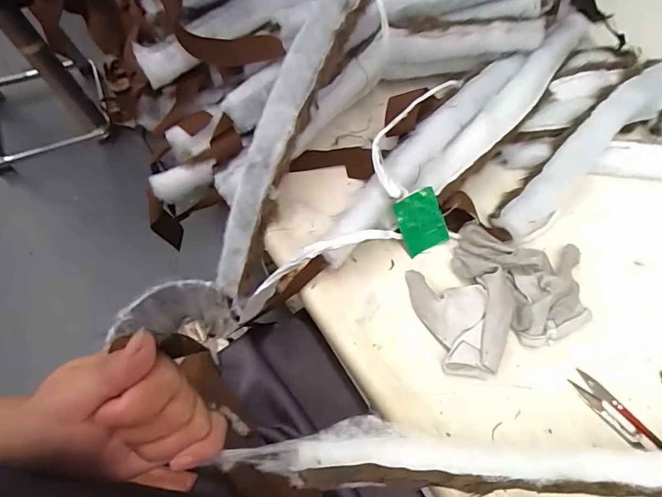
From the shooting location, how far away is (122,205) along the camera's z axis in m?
1.654

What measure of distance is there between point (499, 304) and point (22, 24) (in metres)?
1.522

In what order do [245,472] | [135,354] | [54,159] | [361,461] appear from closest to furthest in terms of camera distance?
[135,354]
[361,461]
[245,472]
[54,159]

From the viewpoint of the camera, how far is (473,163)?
41.2 cm

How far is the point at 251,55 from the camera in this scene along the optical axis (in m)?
0.412

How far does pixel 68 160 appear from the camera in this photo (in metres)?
1.582

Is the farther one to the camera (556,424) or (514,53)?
(514,53)

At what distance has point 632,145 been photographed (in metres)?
0.433

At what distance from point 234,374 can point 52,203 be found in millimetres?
1423

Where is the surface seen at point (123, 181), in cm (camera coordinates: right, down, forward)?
(-75.5, -24.5, 164.7)

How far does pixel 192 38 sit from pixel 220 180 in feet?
0.426

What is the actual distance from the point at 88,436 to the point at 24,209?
1.638 m

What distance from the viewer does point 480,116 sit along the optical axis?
1.386 feet

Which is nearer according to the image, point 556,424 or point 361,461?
point 361,461

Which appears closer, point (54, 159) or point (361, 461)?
point (361, 461)

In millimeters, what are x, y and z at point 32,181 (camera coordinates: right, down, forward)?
(-1013, -230, 1569)

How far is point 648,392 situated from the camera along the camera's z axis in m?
0.339

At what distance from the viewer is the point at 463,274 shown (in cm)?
38.2

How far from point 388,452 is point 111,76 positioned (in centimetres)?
182.5

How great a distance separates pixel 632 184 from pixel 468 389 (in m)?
0.293

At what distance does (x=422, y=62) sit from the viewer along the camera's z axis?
459 mm

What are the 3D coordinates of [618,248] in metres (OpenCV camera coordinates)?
(0.289, 0.000, 0.400)

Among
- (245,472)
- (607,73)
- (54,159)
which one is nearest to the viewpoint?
(245,472)
